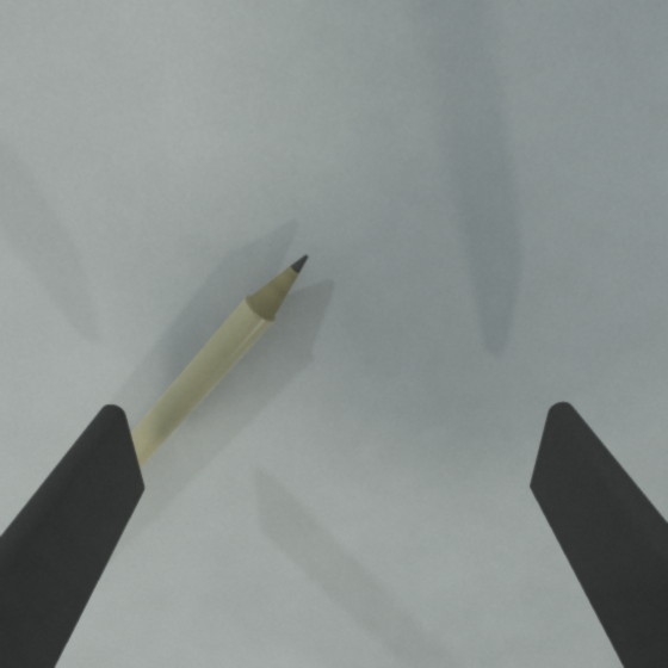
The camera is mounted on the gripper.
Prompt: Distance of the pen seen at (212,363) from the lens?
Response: 8.8 cm

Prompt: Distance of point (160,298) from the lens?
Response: 9.0 cm

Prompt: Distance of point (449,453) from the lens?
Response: 10.6 cm

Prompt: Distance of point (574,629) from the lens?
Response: 13.5 cm

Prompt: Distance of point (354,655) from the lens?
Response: 14.4 cm

